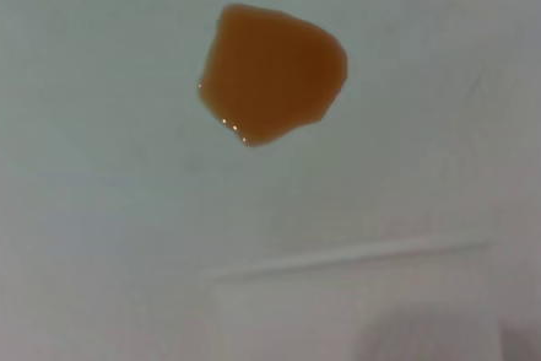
Tell me how wide the stain near <275, 73> is. Round it.
Answer: The real width of the stain near <275, 73> is roughly 4 centimeters.
What is the distance between the camera and the stain near <275, 73>? Round it.
Answer: The stain near <275, 73> has a depth from the camera of 24 centimeters.
